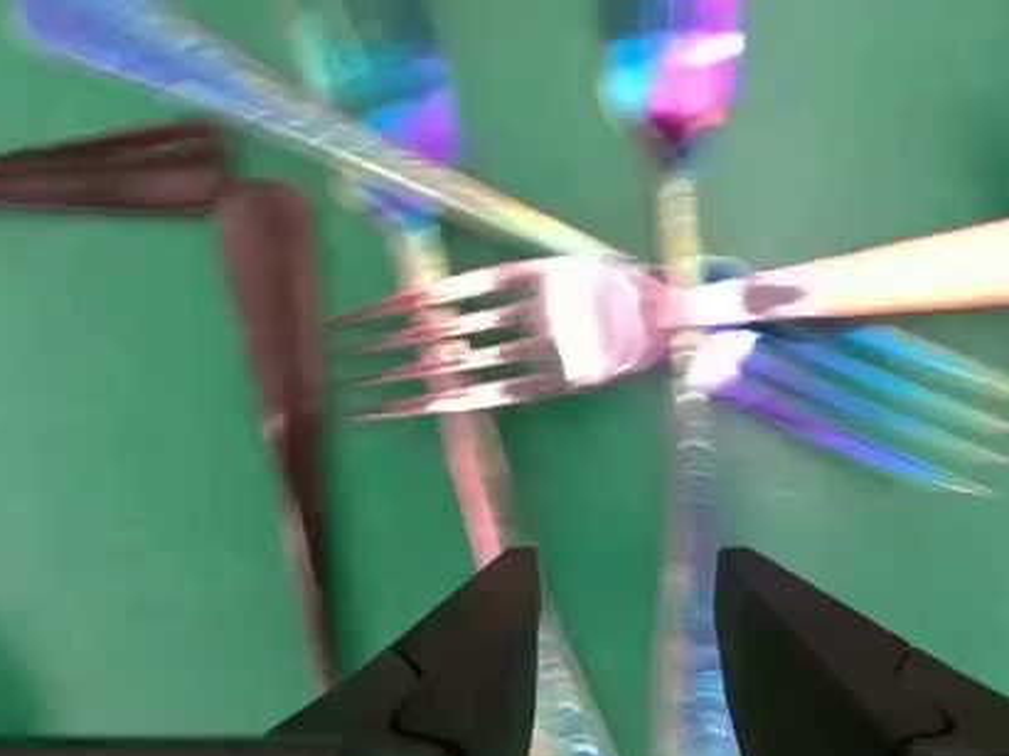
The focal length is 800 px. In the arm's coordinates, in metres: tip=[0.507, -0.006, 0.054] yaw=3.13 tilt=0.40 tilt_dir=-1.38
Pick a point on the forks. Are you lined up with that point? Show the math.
Forks: pixel (589, 321)
Where the gripper would land: (615, 547)
Error right in the image: about -0.004 m
Error up in the image: about 0.043 m
Image right, in the arm's axes = (cos(yaw), sin(yaw)) = (cos(3.13), sin(3.13)) = (-1.000, 0.012)
Image up, in the arm's axes = (-sin(yaw), cos(yaw)) = (-0.012, -1.000)
Move = error right * image right + error up * image up = -0.004 * (-1.000, 0.012) + 0.043 * (-0.012, -1.000) = (0.003, -0.043) m
New position = tip + move = (0.507, -0.006) + (0.003, -0.043) = (0.510, -0.049) m
Distance to move = sqrt(0.003^2 + (-0.043)^2) = 0.043 m
Lined up (within 0.02 m)? 0.043 >= 0.02, so no
